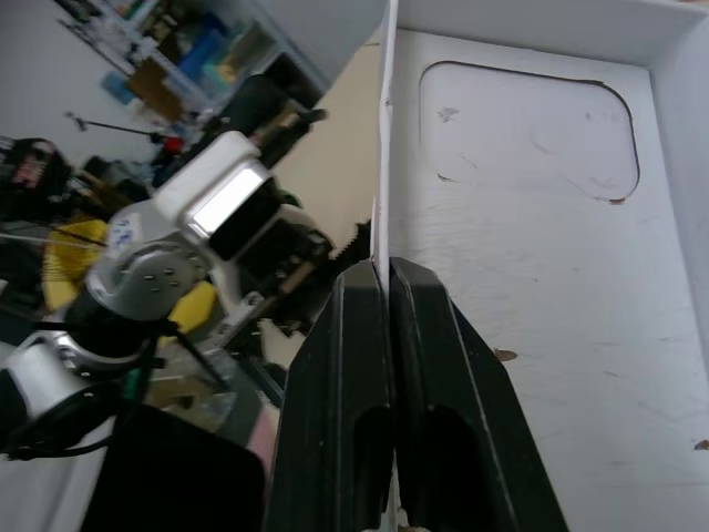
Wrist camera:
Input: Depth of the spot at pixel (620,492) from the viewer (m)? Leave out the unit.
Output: 0.110
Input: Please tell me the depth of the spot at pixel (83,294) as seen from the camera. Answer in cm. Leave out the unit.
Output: 28.5
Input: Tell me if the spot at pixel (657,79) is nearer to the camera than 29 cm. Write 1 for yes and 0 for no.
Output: 1
